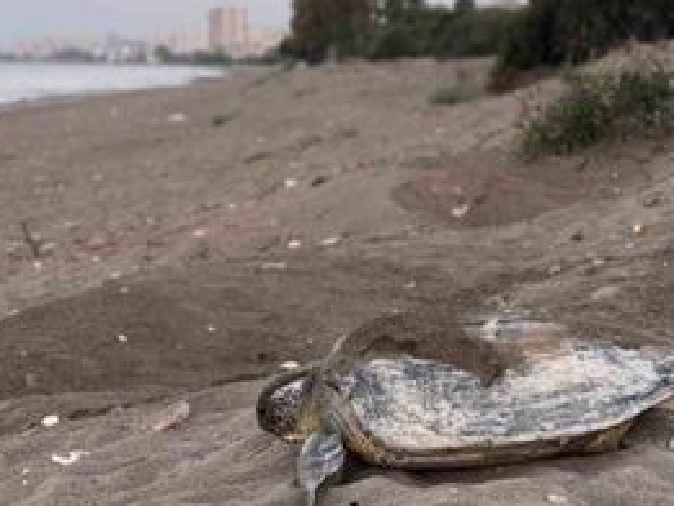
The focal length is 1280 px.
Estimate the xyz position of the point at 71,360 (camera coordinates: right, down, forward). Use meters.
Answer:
(-1.40, 0.57, 6.69)

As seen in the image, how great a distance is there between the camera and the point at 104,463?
16.7 ft

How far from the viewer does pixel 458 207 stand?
10607mm

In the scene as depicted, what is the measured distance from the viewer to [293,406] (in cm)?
476

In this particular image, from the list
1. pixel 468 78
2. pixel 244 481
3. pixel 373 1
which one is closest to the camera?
pixel 244 481

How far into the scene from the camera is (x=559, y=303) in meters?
6.43

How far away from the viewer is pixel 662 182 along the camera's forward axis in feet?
34.7

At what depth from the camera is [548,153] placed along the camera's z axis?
1237 centimetres

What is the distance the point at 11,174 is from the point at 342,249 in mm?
11482

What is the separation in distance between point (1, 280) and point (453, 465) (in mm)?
6942

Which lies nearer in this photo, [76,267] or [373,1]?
[76,267]

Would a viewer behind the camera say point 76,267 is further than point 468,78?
No

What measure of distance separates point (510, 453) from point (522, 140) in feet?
28.2

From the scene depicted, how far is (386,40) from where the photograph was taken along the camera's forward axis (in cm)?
5984

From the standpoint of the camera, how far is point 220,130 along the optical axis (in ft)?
82.5

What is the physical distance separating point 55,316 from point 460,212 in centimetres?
415

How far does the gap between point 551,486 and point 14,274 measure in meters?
7.43

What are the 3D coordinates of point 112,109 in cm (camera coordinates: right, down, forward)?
(-686, -438, 3874)

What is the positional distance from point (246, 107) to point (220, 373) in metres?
25.2

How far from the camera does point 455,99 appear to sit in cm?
2194

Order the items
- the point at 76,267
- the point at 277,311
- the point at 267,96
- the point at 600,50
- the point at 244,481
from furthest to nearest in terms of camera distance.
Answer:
the point at 267,96 > the point at 600,50 > the point at 76,267 > the point at 277,311 > the point at 244,481

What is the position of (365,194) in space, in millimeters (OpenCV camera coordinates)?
(236, -499, 11094)

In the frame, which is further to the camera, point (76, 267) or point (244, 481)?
point (76, 267)
